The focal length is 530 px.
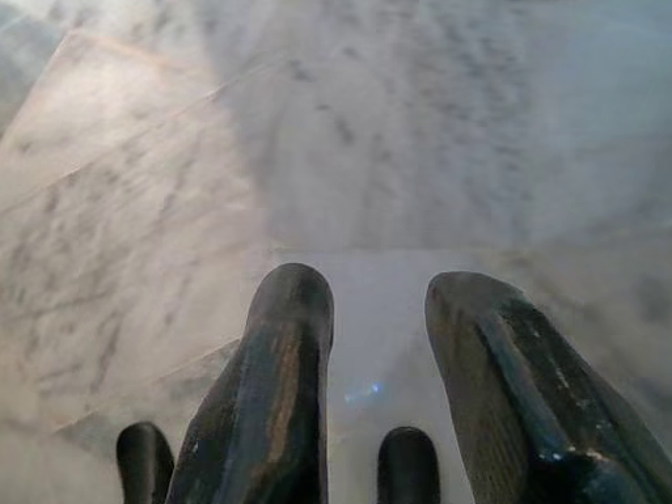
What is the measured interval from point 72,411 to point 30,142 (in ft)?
1.274

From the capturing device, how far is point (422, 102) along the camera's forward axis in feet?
2.239

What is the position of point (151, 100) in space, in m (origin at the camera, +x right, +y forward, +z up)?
(-0.257, 0.737, 0.211)

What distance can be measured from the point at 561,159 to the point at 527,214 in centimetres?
8.1

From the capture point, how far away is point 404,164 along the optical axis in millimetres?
674

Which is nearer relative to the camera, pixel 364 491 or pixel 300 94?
pixel 364 491

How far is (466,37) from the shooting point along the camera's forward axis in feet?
2.261

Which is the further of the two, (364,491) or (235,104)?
(235,104)

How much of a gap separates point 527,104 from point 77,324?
651mm

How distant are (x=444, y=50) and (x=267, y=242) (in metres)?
0.337

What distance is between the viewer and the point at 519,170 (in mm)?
654

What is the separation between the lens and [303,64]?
0.713 m

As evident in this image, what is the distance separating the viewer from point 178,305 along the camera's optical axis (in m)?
0.686

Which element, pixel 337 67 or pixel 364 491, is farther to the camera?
pixel 337 67

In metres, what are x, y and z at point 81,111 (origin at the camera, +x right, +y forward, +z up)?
(-0.362, 0.750, 0.199)

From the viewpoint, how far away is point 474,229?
64.9cm

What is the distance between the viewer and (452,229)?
0.653 meters

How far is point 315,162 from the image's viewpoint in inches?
27.17

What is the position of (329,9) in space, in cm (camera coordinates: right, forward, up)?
(-0.9, 72.0, 32.6)

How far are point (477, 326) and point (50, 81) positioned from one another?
85.8 centimetres

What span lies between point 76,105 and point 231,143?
24.4 cm
